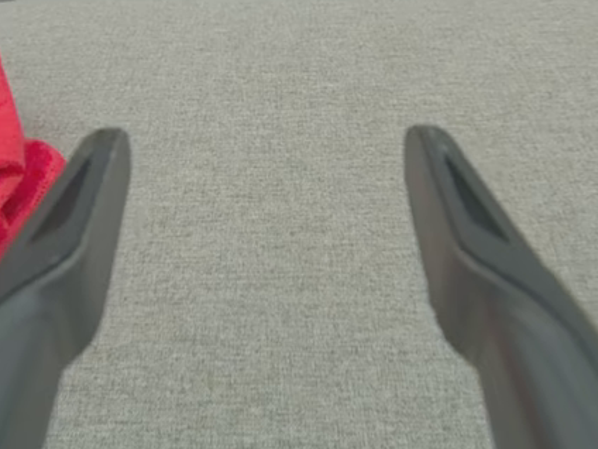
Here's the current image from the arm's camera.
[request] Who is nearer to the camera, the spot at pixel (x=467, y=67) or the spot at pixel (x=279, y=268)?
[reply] the spot at pixel (x=279, y=268)
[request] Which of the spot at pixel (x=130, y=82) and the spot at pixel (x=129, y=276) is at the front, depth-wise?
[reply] the spot at pixel (x=129, y=276)
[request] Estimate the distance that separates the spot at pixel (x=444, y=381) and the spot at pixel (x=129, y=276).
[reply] 121 mm
